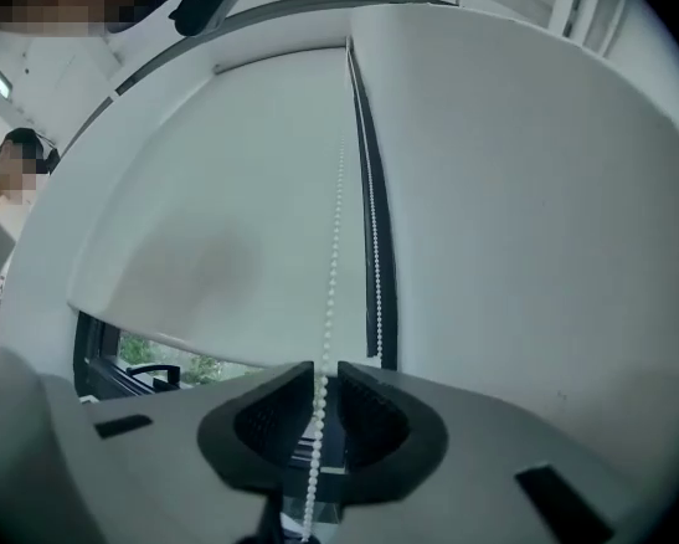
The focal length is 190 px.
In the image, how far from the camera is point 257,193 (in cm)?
23.1

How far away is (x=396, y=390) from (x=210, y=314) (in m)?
0.199

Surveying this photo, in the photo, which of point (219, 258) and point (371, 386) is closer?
point (371, 386)

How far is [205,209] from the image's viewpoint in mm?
217

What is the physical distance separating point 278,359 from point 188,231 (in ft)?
0.677

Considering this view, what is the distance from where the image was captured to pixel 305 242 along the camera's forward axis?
21.2 centimetres

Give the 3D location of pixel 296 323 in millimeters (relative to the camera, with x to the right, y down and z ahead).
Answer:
(-43, 52, 181)

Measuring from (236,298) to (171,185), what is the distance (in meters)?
0.248

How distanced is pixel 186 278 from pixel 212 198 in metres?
0.120

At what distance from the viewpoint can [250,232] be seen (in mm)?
211

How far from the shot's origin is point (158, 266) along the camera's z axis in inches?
7.50

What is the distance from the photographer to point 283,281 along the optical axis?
193 mm

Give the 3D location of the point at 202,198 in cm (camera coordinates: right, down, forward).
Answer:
(-19.6, -10.9, 22.2)

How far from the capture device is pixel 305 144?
270mm

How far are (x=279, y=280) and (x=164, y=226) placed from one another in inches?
8.25

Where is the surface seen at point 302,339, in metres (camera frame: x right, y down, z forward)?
(-0.036, 0.067, 0.176)

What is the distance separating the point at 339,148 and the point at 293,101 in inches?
8.26

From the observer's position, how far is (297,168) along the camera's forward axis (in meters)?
0.251

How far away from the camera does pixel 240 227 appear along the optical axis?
21.2 cm

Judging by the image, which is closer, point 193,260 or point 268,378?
point 268,378

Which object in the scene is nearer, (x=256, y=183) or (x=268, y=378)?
(x=268, y=378)
